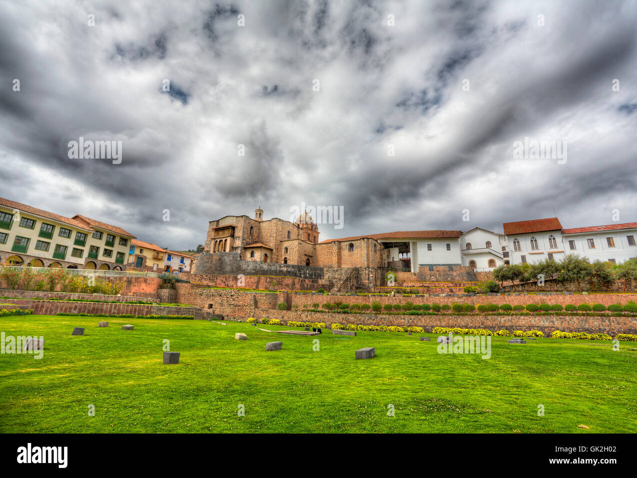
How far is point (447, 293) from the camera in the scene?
33.1 metres

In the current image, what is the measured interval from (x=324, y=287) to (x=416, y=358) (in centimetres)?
3135

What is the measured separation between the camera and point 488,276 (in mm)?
41820

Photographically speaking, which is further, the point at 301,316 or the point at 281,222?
the point at 281,222

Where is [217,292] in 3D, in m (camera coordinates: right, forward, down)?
(-11.48, 30.93, 6.12)

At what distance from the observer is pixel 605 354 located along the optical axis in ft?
34.0

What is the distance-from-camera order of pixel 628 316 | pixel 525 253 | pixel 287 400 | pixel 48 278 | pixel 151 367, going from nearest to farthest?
pixel 287 400 → pixel 151 367 → pixel 628 316 → pixel 48 278 → pixel 525 253

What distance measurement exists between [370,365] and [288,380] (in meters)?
2.94

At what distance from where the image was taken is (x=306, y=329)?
845 inches

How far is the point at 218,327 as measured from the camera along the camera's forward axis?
1912 cm

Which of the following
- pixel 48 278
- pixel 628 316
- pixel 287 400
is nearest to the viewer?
pixel 287 400

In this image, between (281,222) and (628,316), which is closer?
(628,316)

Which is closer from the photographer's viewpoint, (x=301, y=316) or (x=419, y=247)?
(x=301, y=316)

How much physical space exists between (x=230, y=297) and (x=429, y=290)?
24948mm

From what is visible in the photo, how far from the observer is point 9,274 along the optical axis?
23.0 meters

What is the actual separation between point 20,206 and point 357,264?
153ft

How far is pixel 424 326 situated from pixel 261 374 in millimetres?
18666

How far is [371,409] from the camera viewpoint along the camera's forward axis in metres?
4.91

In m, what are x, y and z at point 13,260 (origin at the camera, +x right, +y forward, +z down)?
(-35.79, 31.92, 2.59)

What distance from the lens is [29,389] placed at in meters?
5.24

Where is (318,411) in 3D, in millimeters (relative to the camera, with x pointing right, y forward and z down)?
(7, 4738, 2991)

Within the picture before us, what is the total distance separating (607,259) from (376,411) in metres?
53.0

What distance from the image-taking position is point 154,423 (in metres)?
4.13
